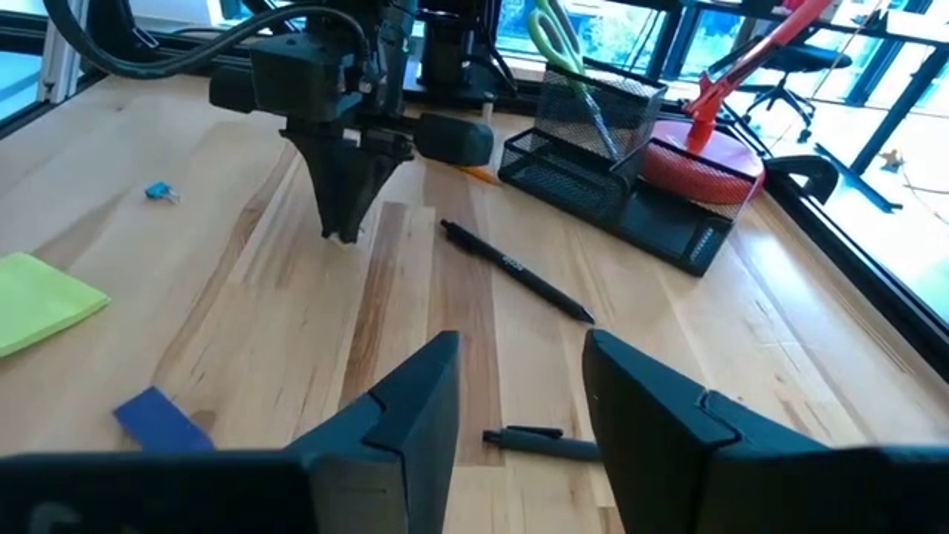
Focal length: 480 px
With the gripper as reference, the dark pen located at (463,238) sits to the left.
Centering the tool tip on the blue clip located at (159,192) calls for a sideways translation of 25.9 centimetres left.
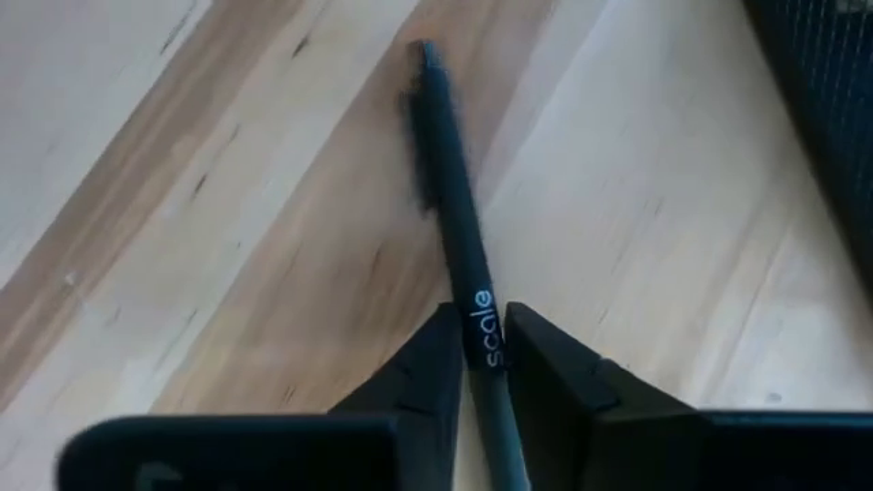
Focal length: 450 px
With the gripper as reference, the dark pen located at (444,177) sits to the left.
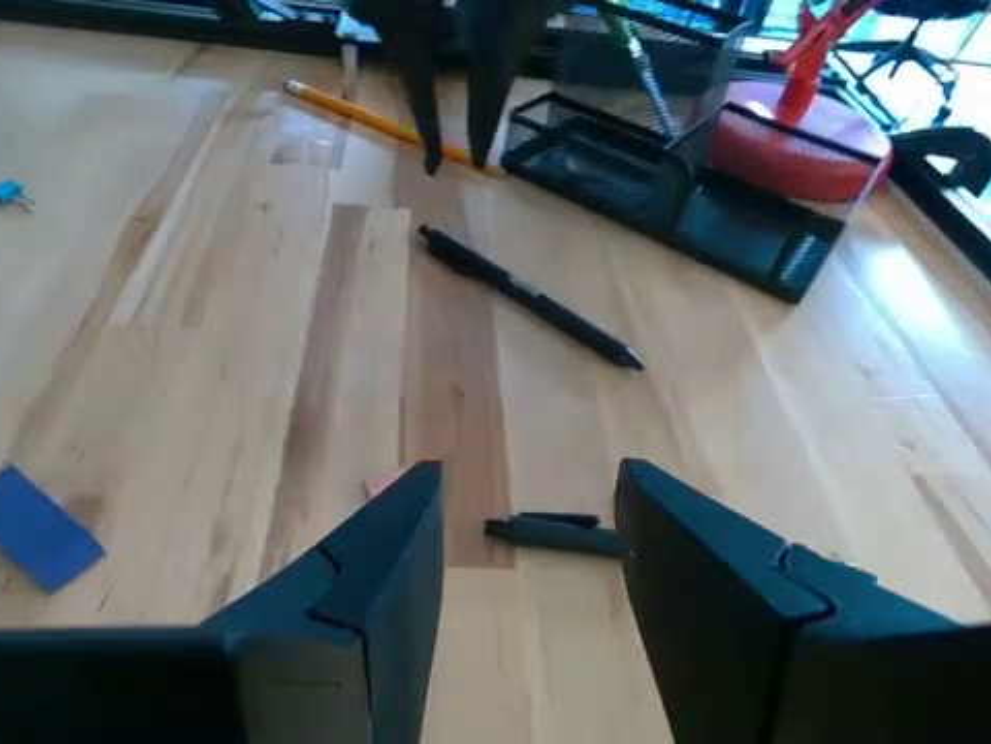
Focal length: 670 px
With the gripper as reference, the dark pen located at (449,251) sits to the left.
